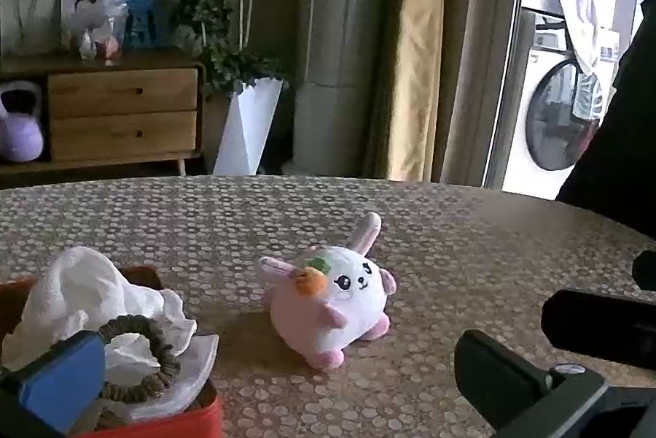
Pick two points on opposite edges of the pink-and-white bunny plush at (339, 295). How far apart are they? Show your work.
Actual size ≈ 11.6 cm
Endpoints: (272, 324), (391, 274)
Size in the image = sqrt((391 - 272)^2 + (324 - 274)^2) = 129 px
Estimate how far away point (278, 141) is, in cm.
218.6
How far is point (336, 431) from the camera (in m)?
0.389
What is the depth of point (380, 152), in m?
1.897
